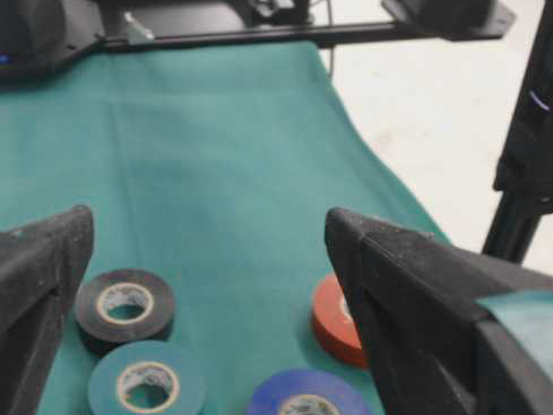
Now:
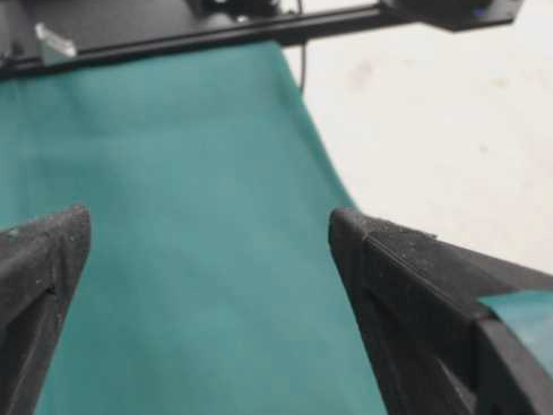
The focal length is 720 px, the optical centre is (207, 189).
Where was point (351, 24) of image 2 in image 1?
[371, 35]
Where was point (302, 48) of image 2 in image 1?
[332, 50]
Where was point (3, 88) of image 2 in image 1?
[96, 59]
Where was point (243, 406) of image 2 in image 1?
[279, 253]
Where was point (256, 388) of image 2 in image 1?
[289, 244]
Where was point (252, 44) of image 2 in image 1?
[292, 42]
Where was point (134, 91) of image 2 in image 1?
[197, 67]
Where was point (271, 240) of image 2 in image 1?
[303, 161]
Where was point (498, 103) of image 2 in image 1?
hidden
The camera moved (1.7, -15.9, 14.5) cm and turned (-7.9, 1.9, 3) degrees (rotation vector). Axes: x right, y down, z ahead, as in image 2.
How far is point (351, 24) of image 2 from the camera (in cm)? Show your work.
In image 1: (371, 35)
Lens distortion: small
Corrected for the turn = (371, 35) rotated by (7.9, -1.9, -3) degrees = (341, -79)
Disparity in y = -79 - 24 = -103 px
Pixels from centre = -79 - 189 = -268 px
Depth = (focal length · move down - pixels from centre · move ahead) / disparity = (720 · (-15.9) - (-268) · 14.5) / (-103) = (-11448 - (-3886)) / (-103) = -7562 / (-103) = 73.4 cm
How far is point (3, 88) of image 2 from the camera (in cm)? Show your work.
In image 1: (96, 59)
Lens distortion: small
Corrected for the turn = (96, 59) rotated by (7.9, -1.9, -3) degrees = (57, -41)
Disparity in y = -41 - 88 = -129 px
Pixels from centre = -41 - 189 = -230 px
Depth = (focal length · move down - pixels from centre · move ahead) / disparity = (720 · (-15.9) - (-230) · 14.5) / (-129) = (-11448 - (-3335)) / (-129) = -8113 / (-129) = 62.9 cm
